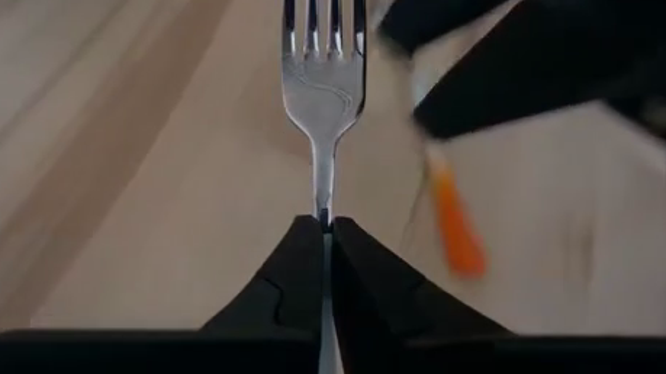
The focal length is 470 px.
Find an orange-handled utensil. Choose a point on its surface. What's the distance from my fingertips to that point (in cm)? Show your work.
Where the fingertips would meet: at (332, 246), depth ~ 11.0 cm
Orange-handled utensil: at (454, 221), depth ~ 21.0 cm
Forward = object depth - fingertip depth = 21.0 - 11.0 = 10.0 cm
Right of the fingertips ~ 6.4 cm
Down from the fingertips ~ 0.7 cm
Distance = sqrt(forward**2 + right**2 + down**2) = sqrt(10.0**2 + 6.4**2 + 0.7**2) = 11.9 cm
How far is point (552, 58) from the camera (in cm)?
11.5
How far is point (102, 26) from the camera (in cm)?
20.9
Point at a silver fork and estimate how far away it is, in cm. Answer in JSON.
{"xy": [324, 90], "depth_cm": 12.0}
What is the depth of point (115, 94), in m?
0.196
